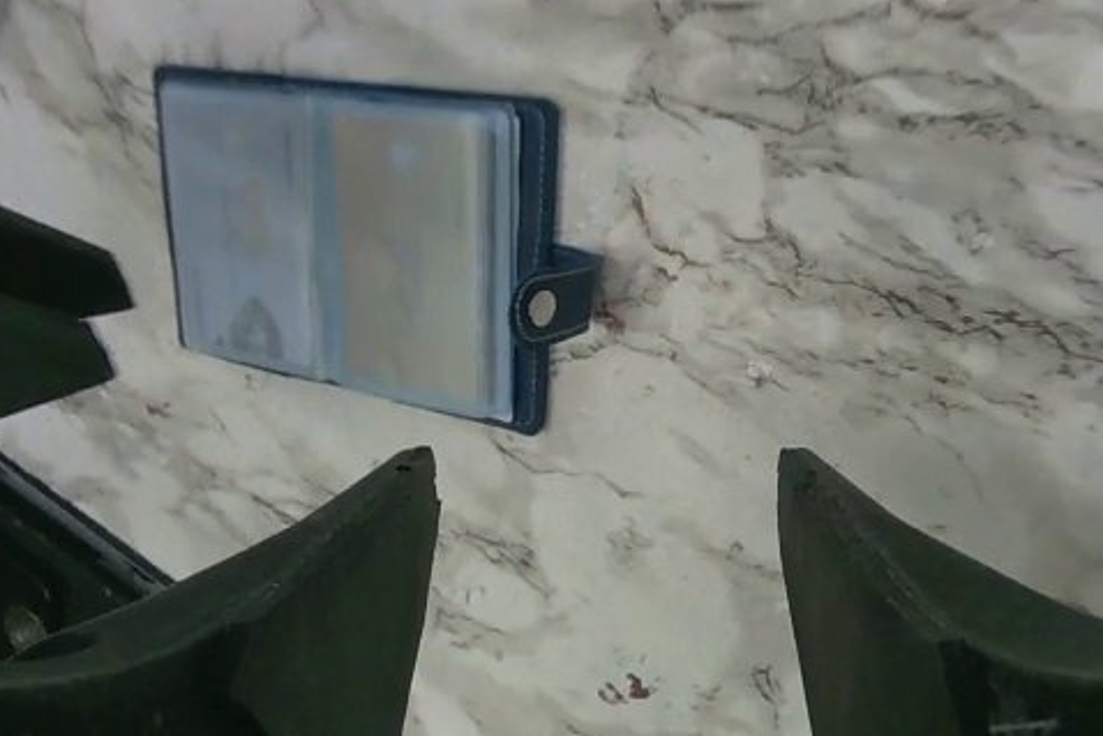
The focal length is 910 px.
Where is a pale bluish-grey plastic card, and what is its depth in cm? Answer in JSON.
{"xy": [342, 222], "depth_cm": 28.7}
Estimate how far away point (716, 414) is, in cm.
26.7
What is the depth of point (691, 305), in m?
0.261
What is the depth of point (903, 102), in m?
0.224
